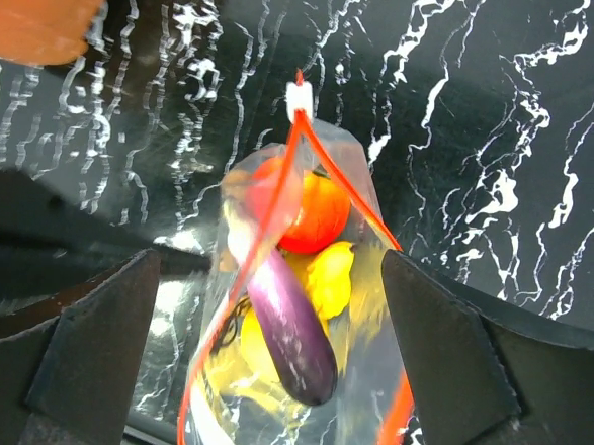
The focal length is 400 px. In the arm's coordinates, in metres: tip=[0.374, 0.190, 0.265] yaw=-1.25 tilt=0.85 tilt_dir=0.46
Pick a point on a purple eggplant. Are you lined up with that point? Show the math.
Purple eggplant: at (286, 308)
Spot straight below the gripper: (304, 226)
Error right in the picture ≈ -0.003 m
Error up in the picture ≈ -0.042 m
Picture right, in the arm's axes = (cos(yaw), sin(yaw)) = (cos(-1.25), sin(-1.25)) = (0.315, -0.949)
Picture up, in the arm's axes = (-sin(yaw), cos(yaw)) = (0.949, 0.315)
Move = error right · picture right + error up · picture up = -0.003 · (0.315, -0.949) + (-0.042) · (0.949, 0.315) = (-0.041, -0.010) m
Goal = tip + move = (0.374, 0.190) + (-0.041, -0.010) = (0.333, 0.180) m
Distance to move = √((-0.041)² + (-0.010)²) = 0.042 m
Lined up (within 0.02 m)? 0.042 ≥ 0.02, so no
